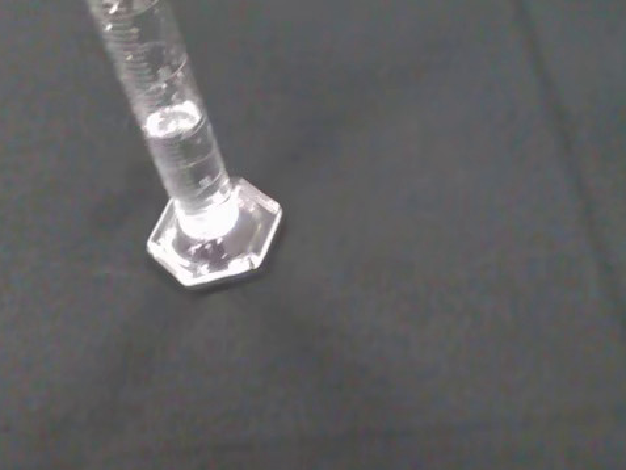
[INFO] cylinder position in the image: (175, 149)
